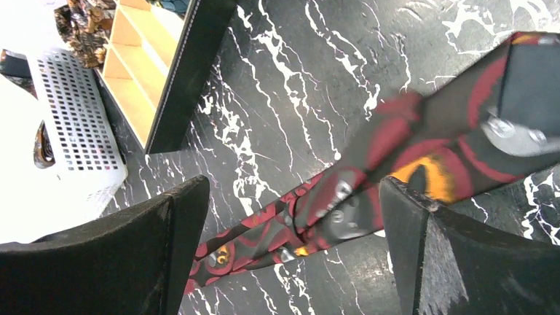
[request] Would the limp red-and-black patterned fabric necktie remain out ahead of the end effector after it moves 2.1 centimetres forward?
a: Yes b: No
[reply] a
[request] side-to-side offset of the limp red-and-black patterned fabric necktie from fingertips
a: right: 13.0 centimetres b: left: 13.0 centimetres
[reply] a
